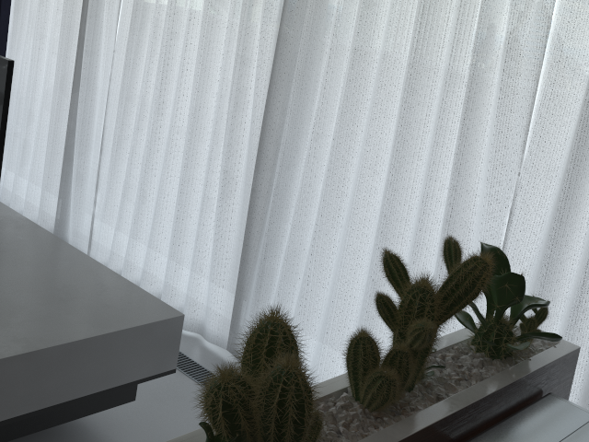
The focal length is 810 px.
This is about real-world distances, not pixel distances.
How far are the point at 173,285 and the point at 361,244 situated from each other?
110cm

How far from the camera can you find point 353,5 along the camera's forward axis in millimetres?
2950

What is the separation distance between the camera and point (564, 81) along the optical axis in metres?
2.45

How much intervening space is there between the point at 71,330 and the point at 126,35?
6.21ft

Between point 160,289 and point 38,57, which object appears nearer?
point 160,289

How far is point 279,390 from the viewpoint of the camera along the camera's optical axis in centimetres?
108

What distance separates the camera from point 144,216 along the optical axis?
12.8 feet

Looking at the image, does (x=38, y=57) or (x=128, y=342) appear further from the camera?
(x=38, y=57)

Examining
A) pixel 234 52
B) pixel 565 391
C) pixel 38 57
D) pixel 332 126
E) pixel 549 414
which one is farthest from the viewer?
pixel 38 57

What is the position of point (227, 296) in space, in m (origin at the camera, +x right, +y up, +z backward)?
(-0.29, -0.32, -3.56)

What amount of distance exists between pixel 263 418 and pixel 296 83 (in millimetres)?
2130

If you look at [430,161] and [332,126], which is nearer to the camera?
[430,161]

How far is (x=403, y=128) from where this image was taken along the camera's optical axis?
2791mm

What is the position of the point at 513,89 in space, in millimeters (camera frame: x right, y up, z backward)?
(687, 412, -2558)

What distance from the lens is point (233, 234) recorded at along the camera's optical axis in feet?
11.5

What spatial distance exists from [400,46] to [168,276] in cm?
158

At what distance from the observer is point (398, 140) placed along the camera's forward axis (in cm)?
280

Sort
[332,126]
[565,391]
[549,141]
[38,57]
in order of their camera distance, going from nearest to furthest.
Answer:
1. [565,391]
2. [549,141]
3. [332,126]
4. [38,57]

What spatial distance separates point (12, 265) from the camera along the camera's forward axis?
9.19 feet

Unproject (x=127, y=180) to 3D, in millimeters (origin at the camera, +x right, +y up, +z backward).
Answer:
(-811, 192, -3933)

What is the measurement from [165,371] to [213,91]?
4.38 feet

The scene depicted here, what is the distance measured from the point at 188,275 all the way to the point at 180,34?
110 centimetres

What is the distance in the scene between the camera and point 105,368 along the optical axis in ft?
8.19
